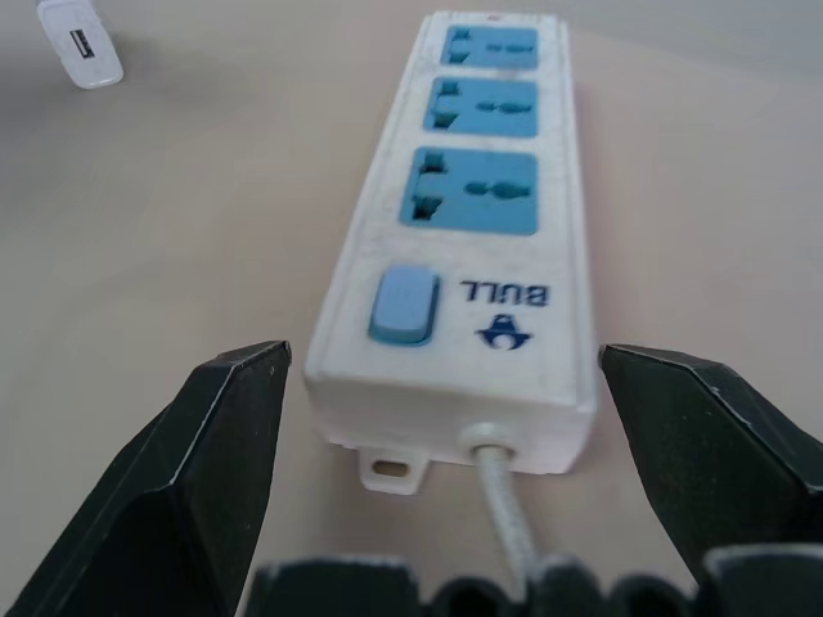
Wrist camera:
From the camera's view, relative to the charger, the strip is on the right.
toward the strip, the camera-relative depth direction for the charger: closer
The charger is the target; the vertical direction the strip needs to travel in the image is up.
